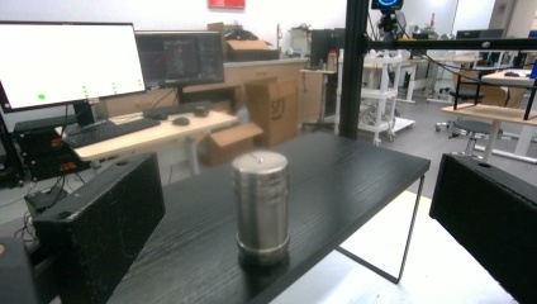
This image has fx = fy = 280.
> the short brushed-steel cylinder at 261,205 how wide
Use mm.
37 millimetres wide.
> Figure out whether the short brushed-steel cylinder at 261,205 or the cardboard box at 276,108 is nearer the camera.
The nearer one is the short brushed-steel cylinder.
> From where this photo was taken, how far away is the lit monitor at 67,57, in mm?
Roughly 1251 millimetres from the viewpoint.
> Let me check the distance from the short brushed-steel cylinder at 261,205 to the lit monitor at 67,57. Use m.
Best guess: 1.480 metres.
